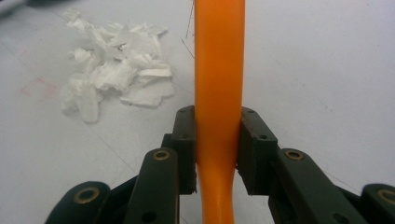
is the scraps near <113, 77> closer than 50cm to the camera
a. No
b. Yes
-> b
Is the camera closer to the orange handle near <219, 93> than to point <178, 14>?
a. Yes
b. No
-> a
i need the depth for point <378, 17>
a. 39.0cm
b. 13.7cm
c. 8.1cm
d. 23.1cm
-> d
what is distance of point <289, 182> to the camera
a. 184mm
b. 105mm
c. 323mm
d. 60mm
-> d
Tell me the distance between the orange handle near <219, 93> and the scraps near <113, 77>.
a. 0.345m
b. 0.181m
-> b
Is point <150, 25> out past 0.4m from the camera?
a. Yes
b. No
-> b
